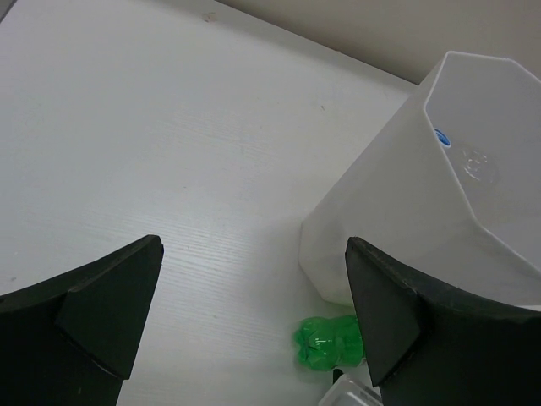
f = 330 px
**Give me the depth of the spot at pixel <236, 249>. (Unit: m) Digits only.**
0.446

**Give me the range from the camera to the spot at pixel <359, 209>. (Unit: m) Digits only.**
0.318

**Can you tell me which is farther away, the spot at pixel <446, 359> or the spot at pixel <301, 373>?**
spot at pixel <301, 373>

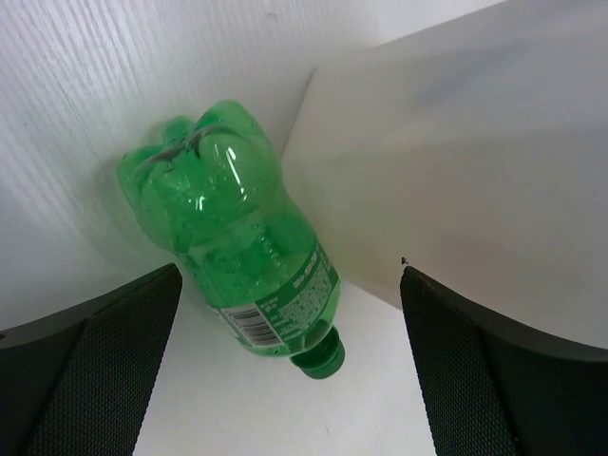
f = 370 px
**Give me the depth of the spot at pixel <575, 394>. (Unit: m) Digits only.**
0.054

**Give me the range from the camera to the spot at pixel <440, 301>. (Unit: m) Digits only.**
0.107

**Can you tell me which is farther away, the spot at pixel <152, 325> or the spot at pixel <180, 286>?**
spot at pixel <180, 286>

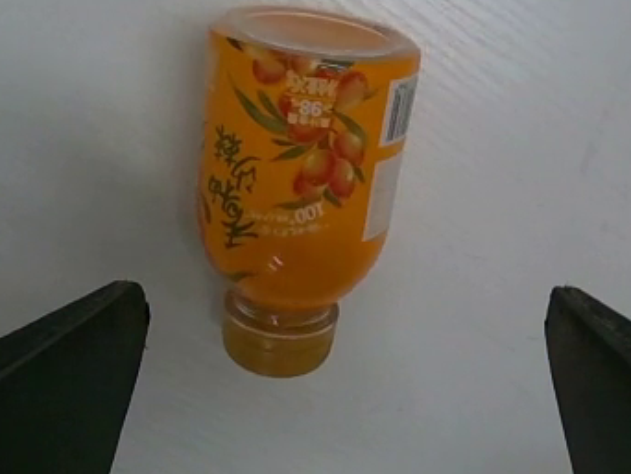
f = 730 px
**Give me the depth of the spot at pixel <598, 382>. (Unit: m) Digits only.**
0.111

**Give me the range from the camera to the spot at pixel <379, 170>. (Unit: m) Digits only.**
0.216

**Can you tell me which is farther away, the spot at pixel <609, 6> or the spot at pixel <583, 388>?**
spot at pixel <609, 6>

